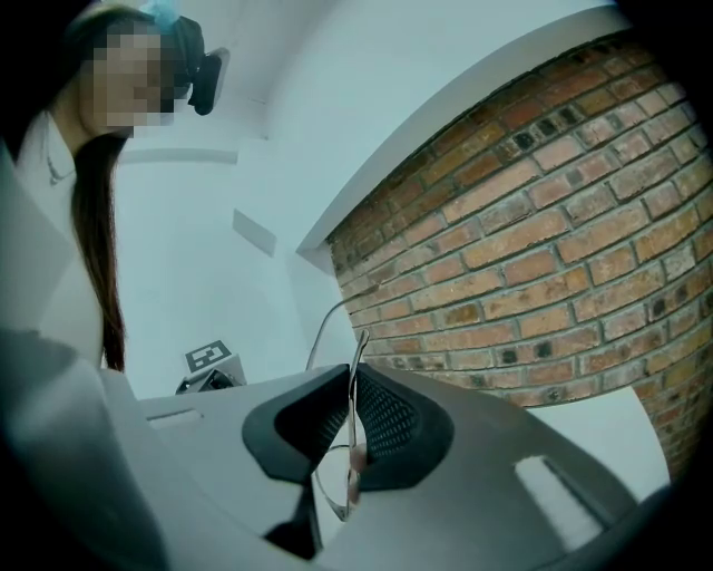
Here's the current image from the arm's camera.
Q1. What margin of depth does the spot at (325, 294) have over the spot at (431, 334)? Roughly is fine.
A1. 27 centimeters

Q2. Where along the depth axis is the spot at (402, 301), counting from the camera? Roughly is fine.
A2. 49 centimeters

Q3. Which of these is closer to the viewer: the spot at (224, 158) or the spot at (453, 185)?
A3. The spot at (453, 185)

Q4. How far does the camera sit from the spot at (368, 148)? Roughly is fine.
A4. 33 centimeters

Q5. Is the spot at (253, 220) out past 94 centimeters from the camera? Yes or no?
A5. No

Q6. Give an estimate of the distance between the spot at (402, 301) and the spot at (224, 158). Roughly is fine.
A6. 112 centimeters

